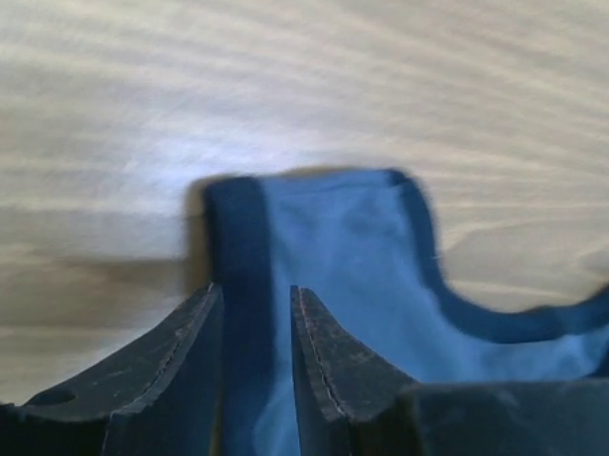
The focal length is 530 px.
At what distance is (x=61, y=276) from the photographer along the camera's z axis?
0.497ft

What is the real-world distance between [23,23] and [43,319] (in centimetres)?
8.3

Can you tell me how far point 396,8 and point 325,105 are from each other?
5.0 cm

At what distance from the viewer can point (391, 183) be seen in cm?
20.7

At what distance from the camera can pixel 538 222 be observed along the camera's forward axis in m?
0.267

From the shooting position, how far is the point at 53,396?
0.234 ft

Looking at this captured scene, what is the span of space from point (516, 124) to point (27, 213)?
210 millimetres

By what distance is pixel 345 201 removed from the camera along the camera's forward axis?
0.646 feet

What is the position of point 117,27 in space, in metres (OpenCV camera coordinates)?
(-0.055, -0.059, 0.152)

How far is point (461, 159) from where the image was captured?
0.764 feet

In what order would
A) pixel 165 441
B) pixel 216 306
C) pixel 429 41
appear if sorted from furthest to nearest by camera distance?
pixel 429 41, pixel 216 306, pixel 165 441

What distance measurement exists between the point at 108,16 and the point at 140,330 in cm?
9.6

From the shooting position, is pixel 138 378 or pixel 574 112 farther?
pixel 574 112

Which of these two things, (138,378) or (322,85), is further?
(322,85)

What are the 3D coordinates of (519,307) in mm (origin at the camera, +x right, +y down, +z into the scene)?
(107, 40, 268)

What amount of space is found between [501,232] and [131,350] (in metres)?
0.203

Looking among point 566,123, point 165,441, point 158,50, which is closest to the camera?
point 165,441

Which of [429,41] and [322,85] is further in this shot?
[429,41]

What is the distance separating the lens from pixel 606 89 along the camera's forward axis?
0.284 metres

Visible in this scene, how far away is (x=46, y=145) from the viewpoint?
145mm

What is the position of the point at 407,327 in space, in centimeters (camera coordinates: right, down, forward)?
(4.2, 4.1, 22.0)

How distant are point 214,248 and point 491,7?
0.160 m

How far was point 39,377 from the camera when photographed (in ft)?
0.496
